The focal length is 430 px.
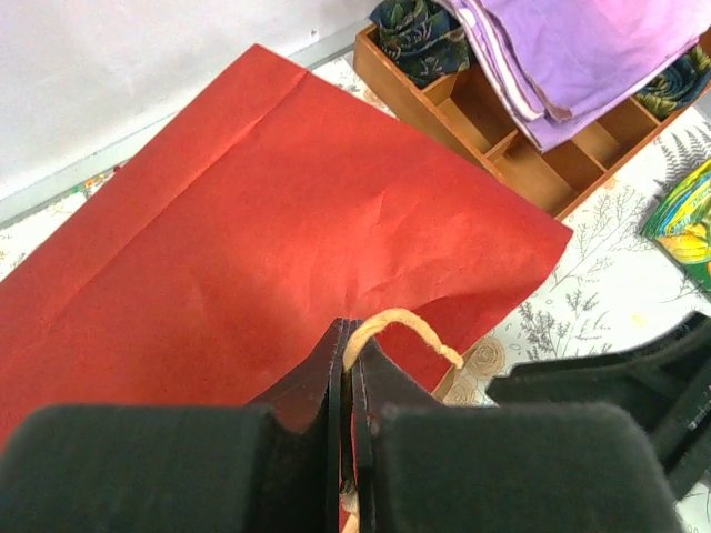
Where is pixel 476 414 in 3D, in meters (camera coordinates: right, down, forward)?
(0.009, 0.011, 0.034)

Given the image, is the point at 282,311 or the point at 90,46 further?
the point at 90,46

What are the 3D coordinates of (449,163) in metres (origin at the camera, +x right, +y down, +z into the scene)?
(0.056, -0.067, 0.265)

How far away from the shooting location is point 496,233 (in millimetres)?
237

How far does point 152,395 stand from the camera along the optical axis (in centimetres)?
23.5

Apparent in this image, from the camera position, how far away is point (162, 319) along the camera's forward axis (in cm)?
24.8

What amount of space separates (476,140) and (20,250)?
0.439 m

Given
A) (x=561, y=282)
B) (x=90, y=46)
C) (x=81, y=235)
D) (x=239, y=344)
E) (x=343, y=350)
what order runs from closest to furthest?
(x=343, y=350), (x=239, y=344), (x=81, y=235), (x=90, y=46), (x=561, y=282)

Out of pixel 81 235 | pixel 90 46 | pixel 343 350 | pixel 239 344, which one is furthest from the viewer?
pixel 90 46

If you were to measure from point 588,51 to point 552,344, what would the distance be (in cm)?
26.9

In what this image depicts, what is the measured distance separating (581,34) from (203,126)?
1.134 feet

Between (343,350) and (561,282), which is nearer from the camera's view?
(343,350)

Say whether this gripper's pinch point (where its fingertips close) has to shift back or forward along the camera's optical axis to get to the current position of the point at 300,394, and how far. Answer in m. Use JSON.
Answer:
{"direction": "back", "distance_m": 0.067}

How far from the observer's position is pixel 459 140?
39.0cm

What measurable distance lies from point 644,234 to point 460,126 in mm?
215

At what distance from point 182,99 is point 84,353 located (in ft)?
0.943

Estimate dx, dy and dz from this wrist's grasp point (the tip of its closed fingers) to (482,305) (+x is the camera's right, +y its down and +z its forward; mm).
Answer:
(70, -1, 81)

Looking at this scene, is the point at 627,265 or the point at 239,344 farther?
the point at 627,265

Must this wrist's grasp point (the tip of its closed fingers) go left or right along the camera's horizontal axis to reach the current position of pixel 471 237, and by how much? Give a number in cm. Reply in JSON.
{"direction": "right", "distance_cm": 6.7}

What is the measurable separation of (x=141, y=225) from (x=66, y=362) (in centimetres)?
9.0

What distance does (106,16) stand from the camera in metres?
0.317

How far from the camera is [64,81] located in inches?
13.41

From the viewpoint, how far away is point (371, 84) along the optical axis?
0.447 metres

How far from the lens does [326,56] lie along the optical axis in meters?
0.466

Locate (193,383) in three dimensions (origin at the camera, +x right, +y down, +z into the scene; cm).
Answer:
(-9.1, 6.1, 23.7)

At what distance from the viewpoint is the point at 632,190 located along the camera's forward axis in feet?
1.460

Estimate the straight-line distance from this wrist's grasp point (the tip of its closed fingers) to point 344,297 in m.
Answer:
0.093
